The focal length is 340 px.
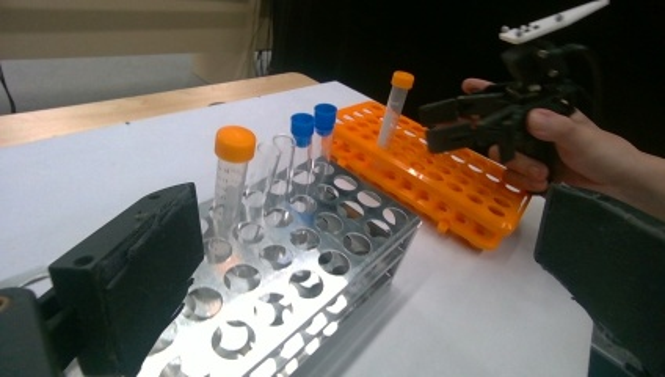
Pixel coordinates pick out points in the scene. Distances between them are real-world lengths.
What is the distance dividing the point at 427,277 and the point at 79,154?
1.161 ft

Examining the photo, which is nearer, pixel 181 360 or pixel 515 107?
pixel 181 360

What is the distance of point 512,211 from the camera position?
1.106 feet

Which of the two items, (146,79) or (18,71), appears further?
(146,79)

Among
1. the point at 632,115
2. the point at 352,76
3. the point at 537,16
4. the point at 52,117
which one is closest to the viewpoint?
the point at 52,117

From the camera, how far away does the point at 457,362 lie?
0.246 m

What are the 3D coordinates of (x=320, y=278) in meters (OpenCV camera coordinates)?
(-0.006, 0.049, 0.186)

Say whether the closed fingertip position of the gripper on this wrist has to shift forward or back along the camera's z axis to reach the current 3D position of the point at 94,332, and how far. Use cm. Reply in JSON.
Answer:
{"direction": "back", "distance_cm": 5.4}

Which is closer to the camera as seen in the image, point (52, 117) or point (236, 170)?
point (236, 170)

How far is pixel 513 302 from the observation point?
0.306 meters

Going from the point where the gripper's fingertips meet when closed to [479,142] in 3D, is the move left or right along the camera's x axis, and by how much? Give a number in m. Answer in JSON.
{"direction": "right", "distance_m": 0.119}

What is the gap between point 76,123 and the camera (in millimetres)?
407

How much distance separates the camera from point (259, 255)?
18.9 cm

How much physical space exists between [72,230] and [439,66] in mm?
1150

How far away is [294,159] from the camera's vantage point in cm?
24.3

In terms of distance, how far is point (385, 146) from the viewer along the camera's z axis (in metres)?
0.379

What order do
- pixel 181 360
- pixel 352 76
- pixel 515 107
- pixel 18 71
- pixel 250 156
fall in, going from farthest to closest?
pixel 18 71 > pixel 352 76 > pixel 515 107 > pixel 250 156 > pixel 181 360

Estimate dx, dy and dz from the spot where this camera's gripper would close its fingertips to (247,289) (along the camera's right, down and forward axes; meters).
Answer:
(-0.052, 0.048, 0.058)

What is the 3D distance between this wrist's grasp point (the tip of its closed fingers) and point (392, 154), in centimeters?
27.3

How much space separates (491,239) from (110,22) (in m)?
1.643

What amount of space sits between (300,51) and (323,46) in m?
0.104

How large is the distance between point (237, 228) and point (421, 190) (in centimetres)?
23.1

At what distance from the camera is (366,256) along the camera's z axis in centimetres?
20.8

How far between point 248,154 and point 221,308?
0.254 feet

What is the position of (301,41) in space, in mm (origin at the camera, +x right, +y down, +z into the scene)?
(-128, -625, 1444)

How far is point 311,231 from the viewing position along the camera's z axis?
0.699ft

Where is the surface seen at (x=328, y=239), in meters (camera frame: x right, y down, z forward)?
(-0.002, 0.031, 0.210)
